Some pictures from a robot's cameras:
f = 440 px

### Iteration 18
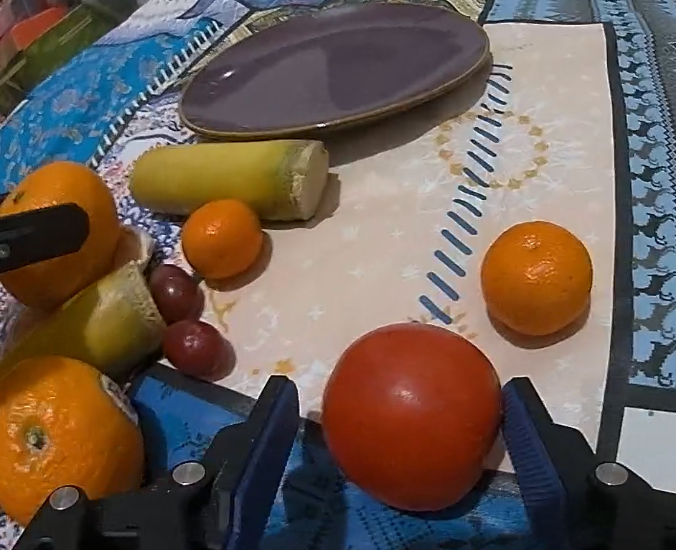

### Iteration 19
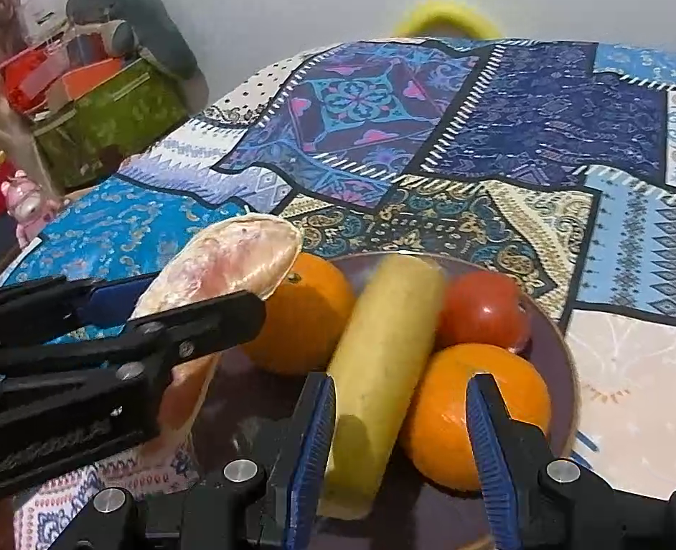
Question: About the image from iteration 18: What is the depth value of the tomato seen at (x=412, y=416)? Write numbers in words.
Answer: Nine centimetres.

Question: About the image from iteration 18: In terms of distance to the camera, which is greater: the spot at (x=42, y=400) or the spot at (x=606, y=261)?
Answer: The spot at (x=606, y=261).

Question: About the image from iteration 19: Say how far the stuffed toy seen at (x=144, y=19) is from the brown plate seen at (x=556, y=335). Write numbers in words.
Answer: One hundred fifty-eight centimetres.

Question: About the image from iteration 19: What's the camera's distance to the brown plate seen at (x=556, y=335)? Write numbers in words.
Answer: Twenty centimetres.

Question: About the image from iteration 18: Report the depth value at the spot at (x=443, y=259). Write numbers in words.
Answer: Sixteen centimetres.

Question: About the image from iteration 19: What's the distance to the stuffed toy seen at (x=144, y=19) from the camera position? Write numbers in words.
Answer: One hundred twenty-four centimetres.

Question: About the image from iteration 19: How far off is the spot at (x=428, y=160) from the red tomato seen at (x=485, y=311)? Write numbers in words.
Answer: Twenty-one centimetres.

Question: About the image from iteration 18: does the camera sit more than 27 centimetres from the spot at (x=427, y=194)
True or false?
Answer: False.

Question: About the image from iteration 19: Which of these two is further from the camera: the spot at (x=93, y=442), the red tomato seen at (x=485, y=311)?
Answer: The red tomato seen at (x=485, y=311).

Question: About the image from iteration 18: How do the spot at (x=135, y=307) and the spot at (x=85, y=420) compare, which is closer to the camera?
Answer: The spot at (x=85, y=420).

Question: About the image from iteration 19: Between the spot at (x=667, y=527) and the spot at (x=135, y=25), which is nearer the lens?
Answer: The spot at (x=667, y=527).

